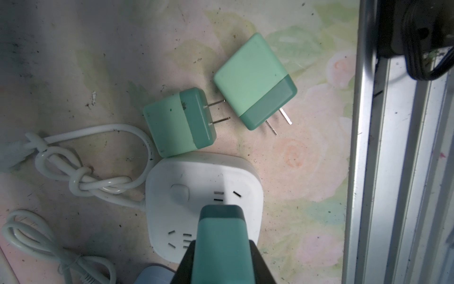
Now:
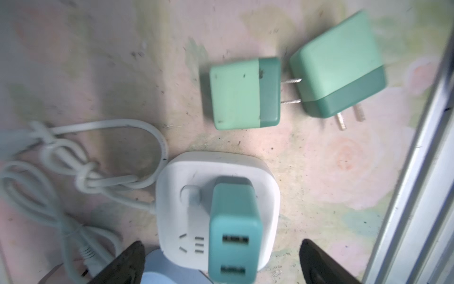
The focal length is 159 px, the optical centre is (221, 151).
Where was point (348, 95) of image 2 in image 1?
[265, 107]
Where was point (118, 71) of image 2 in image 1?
[77, 121]
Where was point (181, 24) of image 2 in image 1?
[119, 72]
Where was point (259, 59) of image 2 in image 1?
[180, 92]
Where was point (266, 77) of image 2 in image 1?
[189, 107]
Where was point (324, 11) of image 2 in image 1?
[237, 33]
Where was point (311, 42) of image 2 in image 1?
[220, 70]
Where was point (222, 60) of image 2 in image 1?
[160, 94]
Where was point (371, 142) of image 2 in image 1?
[313, 138]
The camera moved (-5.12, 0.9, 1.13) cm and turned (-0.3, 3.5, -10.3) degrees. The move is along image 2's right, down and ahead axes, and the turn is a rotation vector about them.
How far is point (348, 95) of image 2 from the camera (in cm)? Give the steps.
Same point in image 1: (265, 107)
Lens distortion: small
With the camera's turn undone = (265, 107) rotated by (0.3, -3.5, 10.3) degrees = (262, 114)
Parallax in x = 262 - 348 = -86 px
Pixels from centre = 262 - 221 = 41 px
Depth = (focal length * move right - pixels from centre * move ahead) / parallax = (159 * (-5.12) - 41 * 1.13) / (-86) = (-814.08 - 46.33) / (-86) = -860.41 / (-86) = 10.0 cm
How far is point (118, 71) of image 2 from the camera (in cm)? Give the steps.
Same point in image 1: (77, 121)
Lens distortion: small
With the camera's turn undone = (77, 121) rotated by (0.3, -3.5, 10.3) degrees = (67, 91)
Parallax in x = 67 - 118 = -51 px
Pixels from centre = 67 - 221 = -154 px
Depth = (focal length * move right - pixels from centre * move ahead) / parallax = (159 * (-5.12) - (-154) * 1.13) / (-51) = (-814.08 - (-174.02)) / (-51) = -640.06 / (-51) = 12.6 cm
